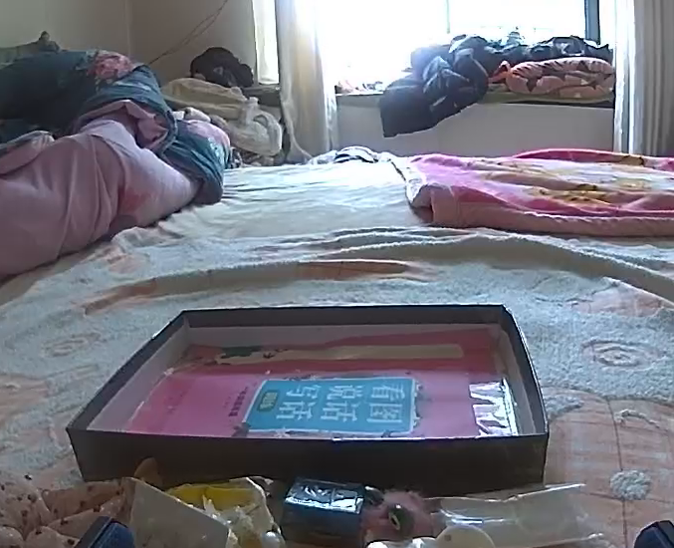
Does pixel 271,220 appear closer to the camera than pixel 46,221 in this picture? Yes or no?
no
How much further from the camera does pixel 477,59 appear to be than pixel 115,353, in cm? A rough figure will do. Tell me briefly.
It's 232cm farther away.
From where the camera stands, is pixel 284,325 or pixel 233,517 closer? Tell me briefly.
I'd say pixel 233,517.
